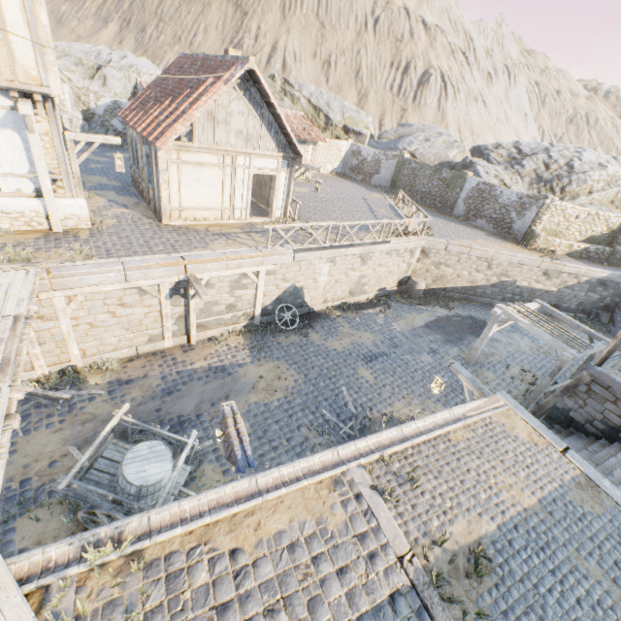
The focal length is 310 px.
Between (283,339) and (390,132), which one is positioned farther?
(390,132)

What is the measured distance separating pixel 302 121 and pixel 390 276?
622 inches

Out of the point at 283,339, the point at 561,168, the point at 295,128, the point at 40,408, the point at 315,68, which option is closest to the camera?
the point at 40,408

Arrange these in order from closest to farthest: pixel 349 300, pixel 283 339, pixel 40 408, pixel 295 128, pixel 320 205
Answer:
pixel 40 408
pixel 283 339
pixel 349 300
pixel 320 205
pixel 295 128

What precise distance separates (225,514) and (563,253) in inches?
1006

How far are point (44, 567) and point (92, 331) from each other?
7.50m

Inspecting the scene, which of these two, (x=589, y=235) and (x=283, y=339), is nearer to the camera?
(x=283, y=339)

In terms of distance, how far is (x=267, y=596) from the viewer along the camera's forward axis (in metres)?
3.80

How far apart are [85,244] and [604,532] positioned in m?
14.6

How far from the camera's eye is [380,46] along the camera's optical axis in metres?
52.5

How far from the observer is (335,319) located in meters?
15.2

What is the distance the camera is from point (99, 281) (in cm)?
895

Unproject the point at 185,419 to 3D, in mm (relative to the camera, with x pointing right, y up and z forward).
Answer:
(-3705, -3244, 9227)

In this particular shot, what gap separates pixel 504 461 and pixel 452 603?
9.81ft

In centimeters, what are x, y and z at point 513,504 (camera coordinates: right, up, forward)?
(356, -339, 544)

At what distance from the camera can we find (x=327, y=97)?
32.2 m

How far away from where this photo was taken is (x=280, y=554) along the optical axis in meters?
4.18

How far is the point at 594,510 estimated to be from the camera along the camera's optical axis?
18.4 feet

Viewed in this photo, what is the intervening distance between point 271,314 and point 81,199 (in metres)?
7.99

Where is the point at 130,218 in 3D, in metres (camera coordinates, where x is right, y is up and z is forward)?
(-7.16, 3.65, 12.34)

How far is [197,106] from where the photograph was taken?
10656 mm

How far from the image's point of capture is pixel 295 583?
3.96m
